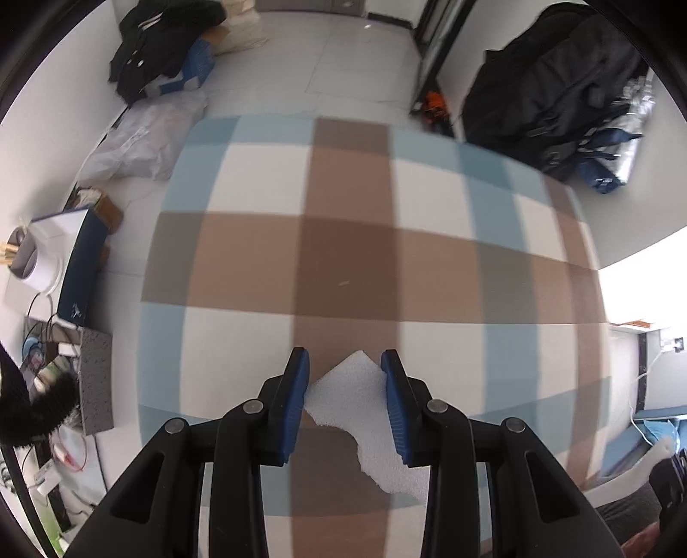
Q: In this picture, how far from the camera is pixel x=133, y=407 in metres? Tell me briefly.
A: Depth: 0.451 m.
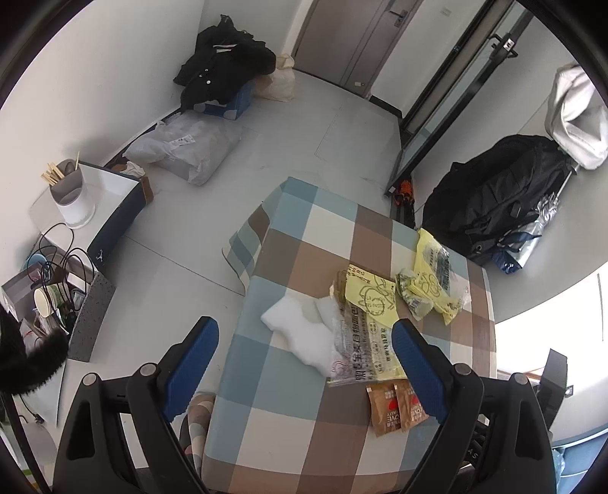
Q: In this picture, how far from the camera is pixel x=334, y=206 in metres? Tell me briefly.
A: Depth: 0.321 m.
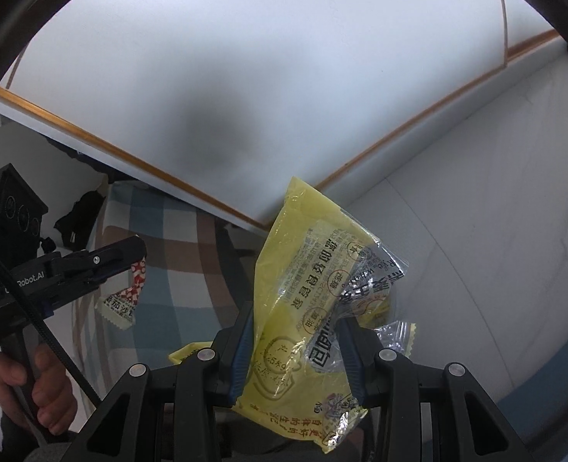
Q: In this picture, how far from the camera is pixel x=224, y=239 in metres? Tell me briefly.
A: Depth: 0.464 m.
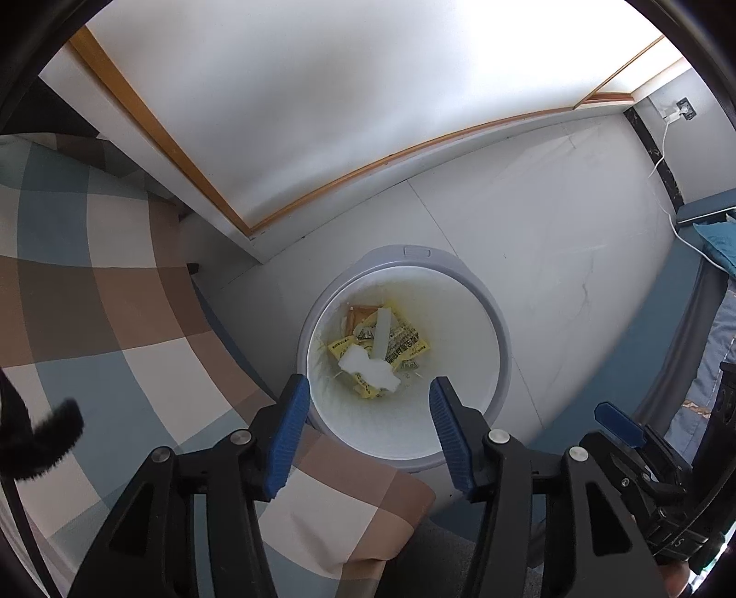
Q: In this picture, how far from the camera is pixel x=379, y=481 in metres? Tell me briefly.
A: Depth: 0.169 m.
